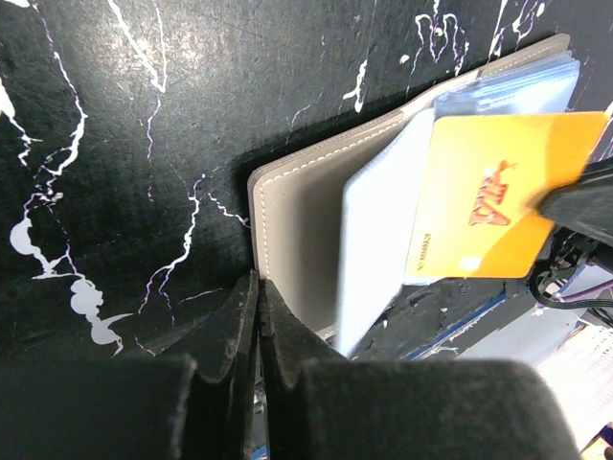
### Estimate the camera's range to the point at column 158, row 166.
10.2 cm

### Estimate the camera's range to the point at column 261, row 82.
10.7 cm

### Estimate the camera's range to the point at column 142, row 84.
8.9 cm

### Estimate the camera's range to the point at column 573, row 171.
15.9 cm

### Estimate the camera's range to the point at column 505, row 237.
18.3 cm

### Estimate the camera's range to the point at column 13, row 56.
7.1 cm

